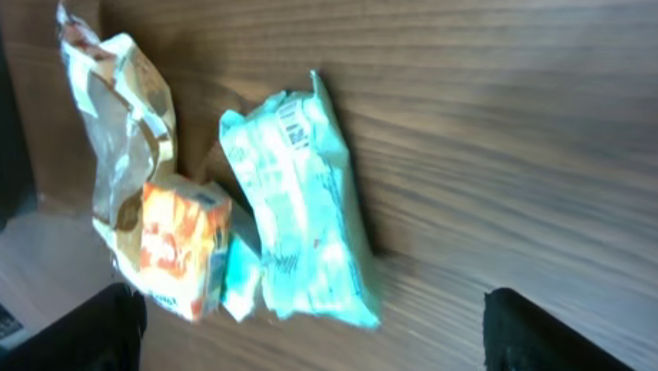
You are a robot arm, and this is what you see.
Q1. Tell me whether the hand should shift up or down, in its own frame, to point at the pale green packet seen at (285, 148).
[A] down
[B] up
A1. A

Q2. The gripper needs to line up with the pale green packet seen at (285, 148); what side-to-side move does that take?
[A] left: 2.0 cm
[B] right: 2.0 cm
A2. A

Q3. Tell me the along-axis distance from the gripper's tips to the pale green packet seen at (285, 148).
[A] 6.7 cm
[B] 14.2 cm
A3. B

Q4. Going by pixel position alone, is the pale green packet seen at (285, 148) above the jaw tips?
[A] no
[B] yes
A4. B

